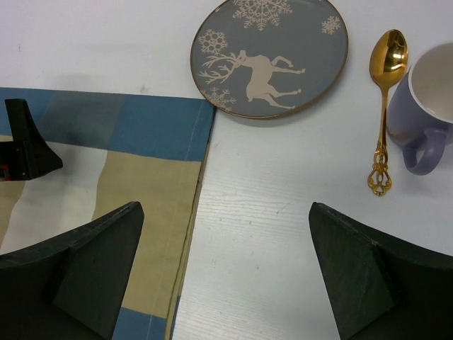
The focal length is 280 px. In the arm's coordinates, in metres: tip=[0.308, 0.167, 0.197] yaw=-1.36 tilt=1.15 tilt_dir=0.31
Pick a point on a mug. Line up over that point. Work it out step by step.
Mug: at (432, 99)
Where the gripper would land: (261, 231)
Offset right in the picture ≈ 0.184 m
Offset up in the picture ≈ 0.126 m
Picture right, in the arm's axes = (cos(yaw), sin(yaw)) = (cos(-1.36), sin(-1.36)) = (0.209, -0.978)
Picture up, in the arm's axes = (-sin(yaw), cos(yaw)) = (0.978, 0.209)
Move = offset right × picture right + offset up × picture up = 0.184 × (0.209, -0.978) + 0.126 × (0.978, 0.209) = (0.162, -0.154) m
Target = tip + move = (0.308, 0.167) + (0.162, -0.154) = (0.470, 0.013) m
Distance to move = √(0.162² + (-0.154)²) = 0.224 m
Lined up before the move (within 0.02 m)? 0.224 ≥ 0.02, so no
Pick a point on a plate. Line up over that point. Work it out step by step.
Plate: at (269, 57)
Where the gripper would land: (261, 231)
Offset right in the picture ≈ 0.021 m
Offset up in the picture ≈ 0.235 m
Picture right, in the arm's axes = (cos(yaw), sin(yaw)) = (cos(-1.36), sin(-1.36)) = (0.209, -0.978)
Picture up, in the arm's axes = (-sin(yaw), cos(yaw)) = (0.978, 0.209)
Move = offset right × picture right + offset up × picture up = 0.021 × (0.209, -0.978) + 0.235 × (0.978, 0.209) = (0.234, 0.029) m
Target = tip + move = (0.308, 0.167) + (0.234, 0.029) = (0.542, 0.196) m
Distance to move = √(0.234² + 0.029²) = 0.236 m
Lined up before the move (within 0.02 m)? 0.236 ≥ 0.02, so no
